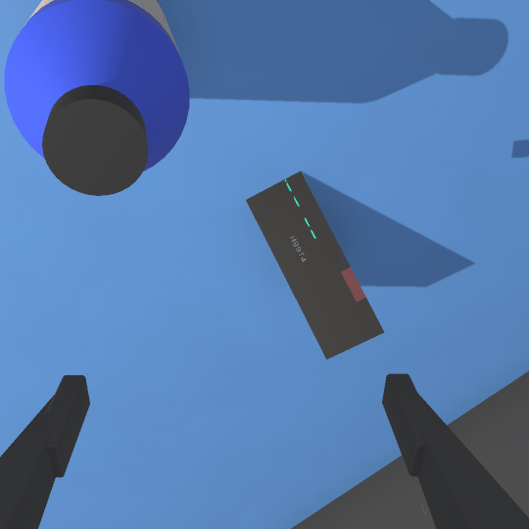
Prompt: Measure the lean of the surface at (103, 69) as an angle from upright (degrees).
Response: ~33 deg

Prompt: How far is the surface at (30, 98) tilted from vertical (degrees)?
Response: ~33 deg

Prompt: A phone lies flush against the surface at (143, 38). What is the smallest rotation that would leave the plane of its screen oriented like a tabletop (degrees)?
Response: ~57 deg

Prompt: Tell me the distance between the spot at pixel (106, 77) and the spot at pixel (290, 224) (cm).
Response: ~20.4 centimeters

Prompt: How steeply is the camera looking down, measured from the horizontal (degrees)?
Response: ~51 deg

